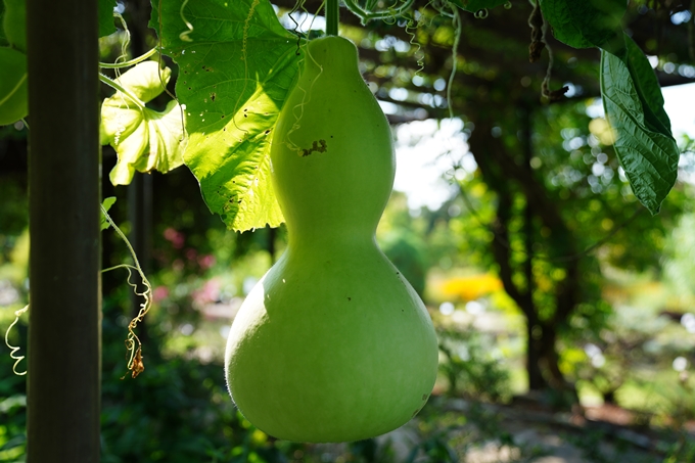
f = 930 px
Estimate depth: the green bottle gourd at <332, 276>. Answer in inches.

24.9

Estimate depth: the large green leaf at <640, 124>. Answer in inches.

25.0

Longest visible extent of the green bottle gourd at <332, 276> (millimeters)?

272

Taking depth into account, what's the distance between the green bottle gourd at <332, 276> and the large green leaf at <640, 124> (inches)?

9.2

